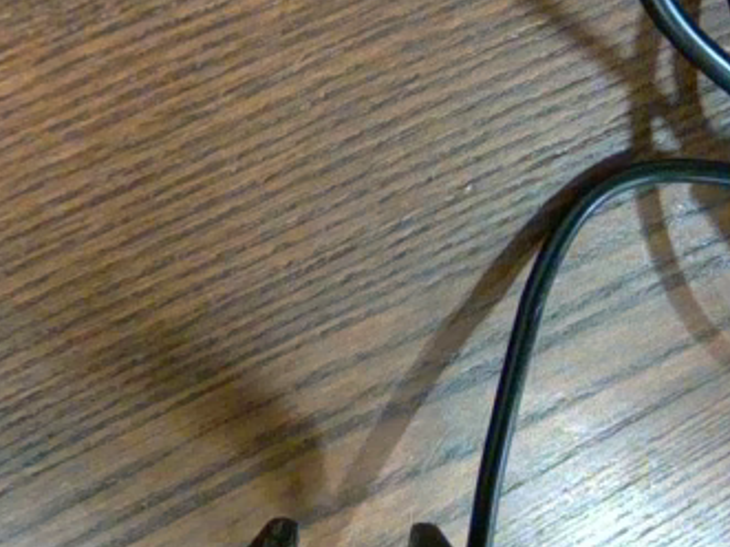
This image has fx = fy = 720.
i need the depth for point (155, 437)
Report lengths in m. About 0.094 metres from the camera.
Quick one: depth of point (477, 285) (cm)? Looks like 10.5 centimetres.
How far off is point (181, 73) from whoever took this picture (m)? 0.086 metres or so.
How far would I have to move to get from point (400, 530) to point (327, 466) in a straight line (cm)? 1.7 centimetres or so.
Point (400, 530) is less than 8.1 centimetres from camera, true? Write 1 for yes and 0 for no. 0
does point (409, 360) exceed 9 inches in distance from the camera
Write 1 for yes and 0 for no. 0
